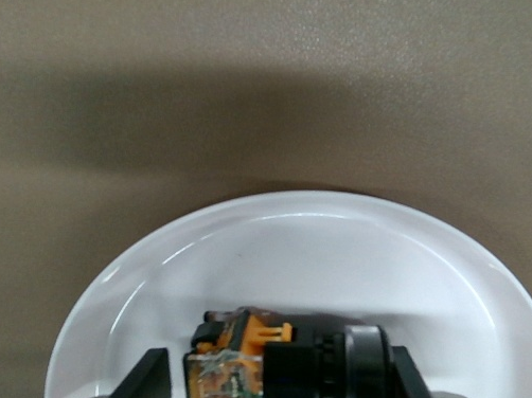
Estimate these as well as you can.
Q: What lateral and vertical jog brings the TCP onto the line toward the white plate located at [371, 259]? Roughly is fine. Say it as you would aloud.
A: thirty-four millimetres right and forty-four millimetres up
